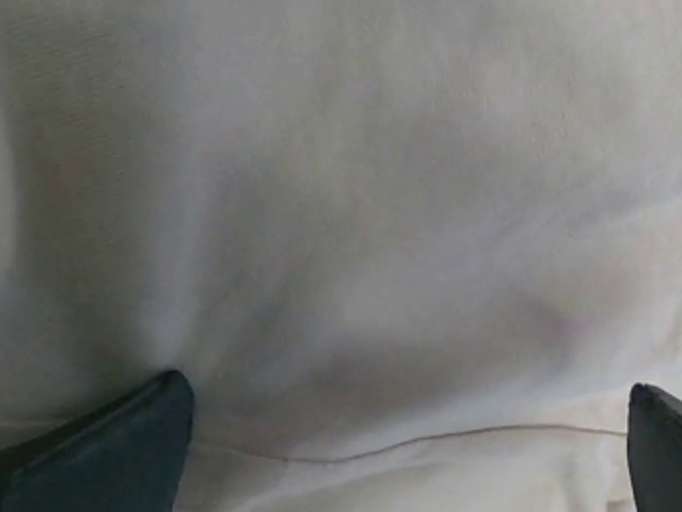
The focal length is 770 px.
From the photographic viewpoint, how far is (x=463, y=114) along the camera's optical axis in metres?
0.141

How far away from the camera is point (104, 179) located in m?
0.125

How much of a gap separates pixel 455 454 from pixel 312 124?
4.13 inches

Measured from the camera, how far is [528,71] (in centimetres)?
14.0

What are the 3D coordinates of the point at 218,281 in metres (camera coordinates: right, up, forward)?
(-0.022, -0.005, 0.143)

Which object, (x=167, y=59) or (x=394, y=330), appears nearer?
(x=167, y=59)

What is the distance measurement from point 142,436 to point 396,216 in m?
0.060

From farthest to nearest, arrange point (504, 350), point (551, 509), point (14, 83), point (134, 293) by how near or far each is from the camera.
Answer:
point (551, 509) > point (504, 350) > point (134, 293) > point (14, 83)

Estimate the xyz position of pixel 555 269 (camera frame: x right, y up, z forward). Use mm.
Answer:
(49, -3, 172)

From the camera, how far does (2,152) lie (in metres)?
0.118

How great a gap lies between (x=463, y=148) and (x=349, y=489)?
9.3 cm

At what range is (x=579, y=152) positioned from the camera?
155 mm

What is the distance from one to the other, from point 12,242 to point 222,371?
47 millimetres

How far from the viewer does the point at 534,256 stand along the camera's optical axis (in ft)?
0.548

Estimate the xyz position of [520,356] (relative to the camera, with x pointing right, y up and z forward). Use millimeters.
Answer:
(44, -25, 184)

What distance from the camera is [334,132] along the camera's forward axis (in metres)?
0.134

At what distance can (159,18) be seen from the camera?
0.377 feet

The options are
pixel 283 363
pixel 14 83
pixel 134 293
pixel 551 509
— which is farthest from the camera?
pixel 551 509

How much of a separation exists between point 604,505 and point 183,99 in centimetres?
19.5

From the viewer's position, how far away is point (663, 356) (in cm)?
20.7

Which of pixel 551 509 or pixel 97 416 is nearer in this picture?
pixel 97 416

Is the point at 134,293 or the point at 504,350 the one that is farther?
the point at 504,350

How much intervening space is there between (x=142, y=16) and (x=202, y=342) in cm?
6.2
